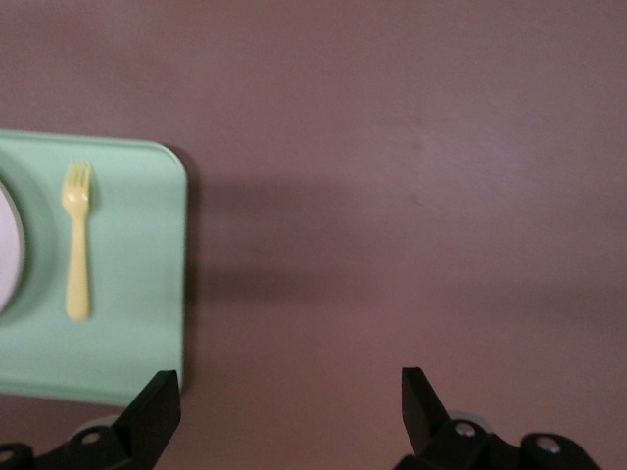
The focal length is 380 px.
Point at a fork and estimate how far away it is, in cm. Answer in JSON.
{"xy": [76, 240], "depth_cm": 37.5}
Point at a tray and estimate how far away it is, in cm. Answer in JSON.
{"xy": [128, 294], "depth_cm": 38.4}
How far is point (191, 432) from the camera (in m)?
0.401
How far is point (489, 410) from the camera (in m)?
0.372
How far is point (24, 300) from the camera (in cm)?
39.1
